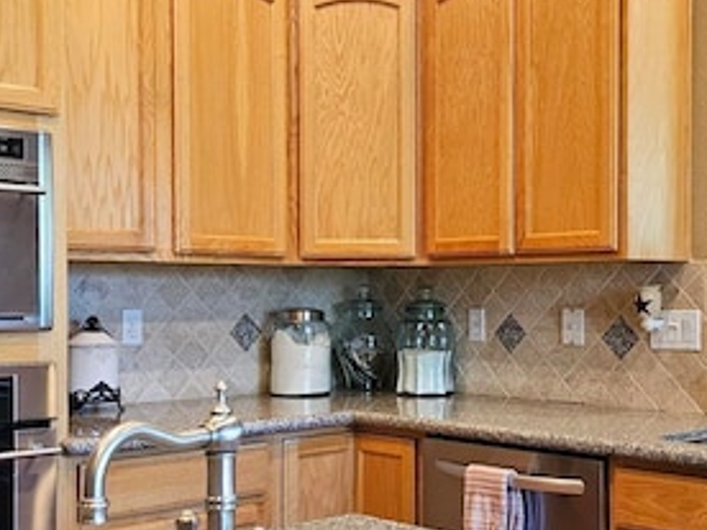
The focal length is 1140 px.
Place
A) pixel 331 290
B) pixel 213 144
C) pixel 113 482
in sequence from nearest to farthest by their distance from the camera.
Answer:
pixel 113 482, pixel 213 144, pixel 331 290

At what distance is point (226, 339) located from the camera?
3899mm

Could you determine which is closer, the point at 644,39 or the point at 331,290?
the point at 644,39

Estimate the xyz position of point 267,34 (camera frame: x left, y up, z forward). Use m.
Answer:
(0.26, 0.71, 3.60)

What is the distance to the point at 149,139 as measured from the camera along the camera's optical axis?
3.30 metres

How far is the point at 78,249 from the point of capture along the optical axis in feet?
10.3

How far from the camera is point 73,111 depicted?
3.16m

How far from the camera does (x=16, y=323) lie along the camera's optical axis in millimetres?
2780

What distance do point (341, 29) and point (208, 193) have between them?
693 millimetres

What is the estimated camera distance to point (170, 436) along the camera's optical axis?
1148 millimetres

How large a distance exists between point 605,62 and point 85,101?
1425mm

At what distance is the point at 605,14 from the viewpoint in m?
3.12

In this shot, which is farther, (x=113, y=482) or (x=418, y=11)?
(x=418, y=11)

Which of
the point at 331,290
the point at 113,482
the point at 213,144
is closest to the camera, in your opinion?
the point at 113,482

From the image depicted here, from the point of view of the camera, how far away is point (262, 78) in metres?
3.59

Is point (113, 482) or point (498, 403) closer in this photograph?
point (113, 482)

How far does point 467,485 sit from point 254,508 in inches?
24.2

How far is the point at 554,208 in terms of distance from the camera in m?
3.24

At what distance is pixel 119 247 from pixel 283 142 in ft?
2.21

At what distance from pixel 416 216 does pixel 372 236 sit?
0.50ft

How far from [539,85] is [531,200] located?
1.08 ft

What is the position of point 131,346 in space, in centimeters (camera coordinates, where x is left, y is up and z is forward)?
(70, -26, 366)

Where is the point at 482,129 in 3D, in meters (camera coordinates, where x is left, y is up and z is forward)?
(-0.39, 0.41, 3.46)
